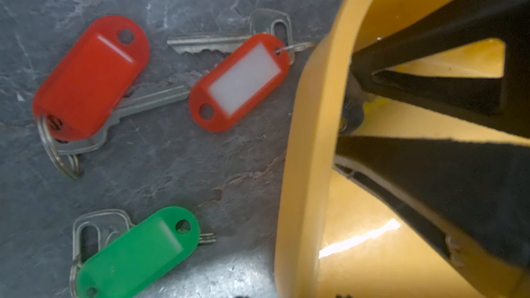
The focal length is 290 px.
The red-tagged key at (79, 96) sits 0.108 metres from the camera.
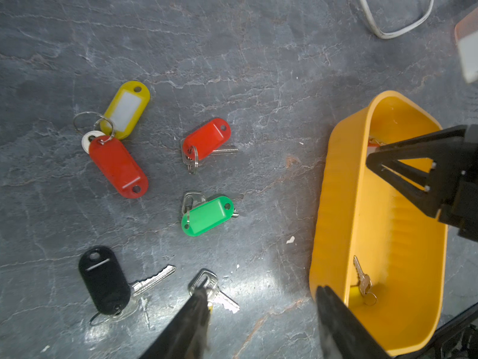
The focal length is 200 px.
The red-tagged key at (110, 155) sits 0.147 metres from the camera.
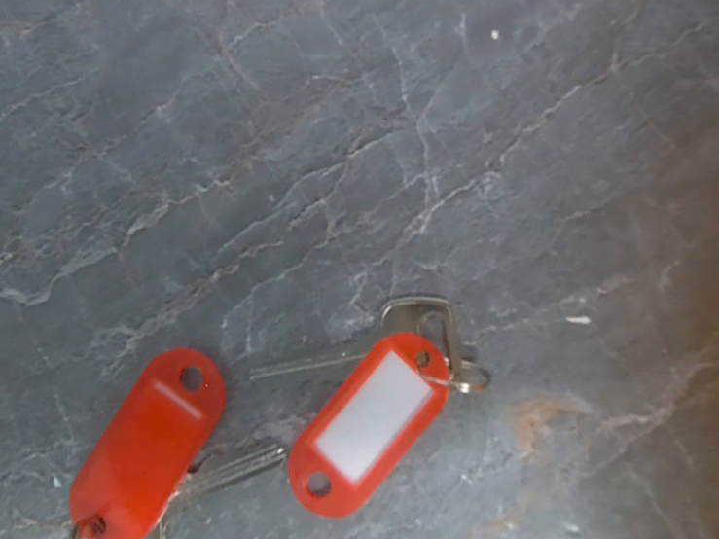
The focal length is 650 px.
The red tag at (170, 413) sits 0.162 metres from the camera.
